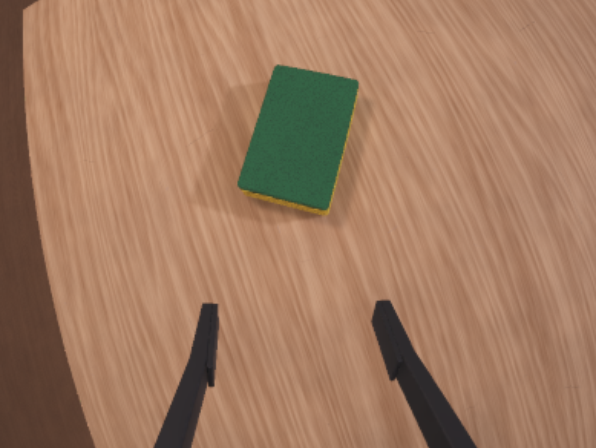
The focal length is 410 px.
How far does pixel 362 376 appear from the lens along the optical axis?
0.299m

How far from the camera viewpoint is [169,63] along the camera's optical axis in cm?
35.9

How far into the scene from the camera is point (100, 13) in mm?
381

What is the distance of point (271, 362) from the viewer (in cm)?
30.6

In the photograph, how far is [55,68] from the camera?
1.224ft

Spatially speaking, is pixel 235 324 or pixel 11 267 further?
pixel 11 267

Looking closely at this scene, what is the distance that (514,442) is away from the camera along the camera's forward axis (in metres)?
0.278

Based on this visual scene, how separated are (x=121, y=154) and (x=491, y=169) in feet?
1.060

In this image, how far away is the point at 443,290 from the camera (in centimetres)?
30.6

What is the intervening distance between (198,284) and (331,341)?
0.374ft

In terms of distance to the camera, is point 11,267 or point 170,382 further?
point 11,267

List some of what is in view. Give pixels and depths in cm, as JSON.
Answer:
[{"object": "sponge", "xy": [299, 138], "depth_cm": 30.7}]

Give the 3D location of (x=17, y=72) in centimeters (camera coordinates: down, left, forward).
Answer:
(-62.5, 114.8, 134.5)

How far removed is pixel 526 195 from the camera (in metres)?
0.312

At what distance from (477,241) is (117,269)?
0.299m

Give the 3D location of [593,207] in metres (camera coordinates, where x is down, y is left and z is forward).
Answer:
(-0.011, -0.265, 0.305)

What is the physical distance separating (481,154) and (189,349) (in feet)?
0.944
